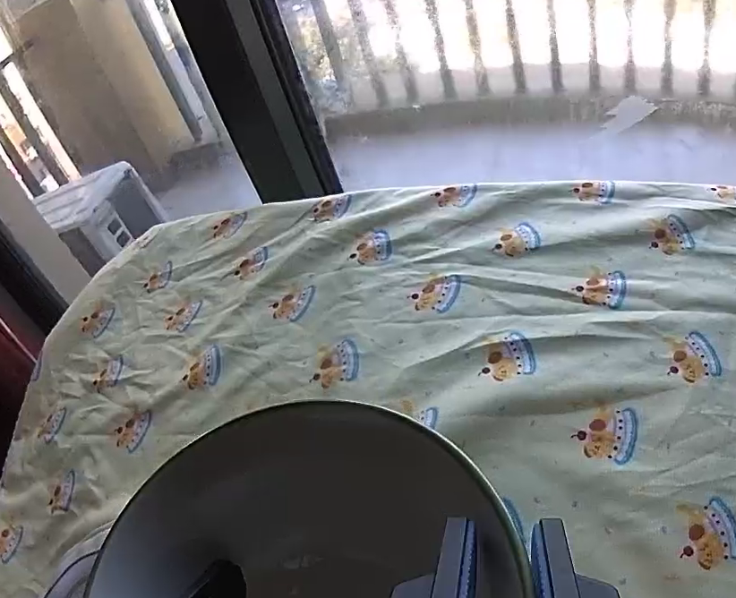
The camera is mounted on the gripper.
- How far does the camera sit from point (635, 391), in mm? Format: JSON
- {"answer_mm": 291}
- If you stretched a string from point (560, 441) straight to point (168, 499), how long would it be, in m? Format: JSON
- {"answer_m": 0.219}
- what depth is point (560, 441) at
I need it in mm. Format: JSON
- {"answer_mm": 286}
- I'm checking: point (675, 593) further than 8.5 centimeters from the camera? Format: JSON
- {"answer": true}
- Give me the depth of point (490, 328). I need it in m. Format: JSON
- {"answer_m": 0.356}
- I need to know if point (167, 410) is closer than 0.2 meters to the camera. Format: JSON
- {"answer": false}
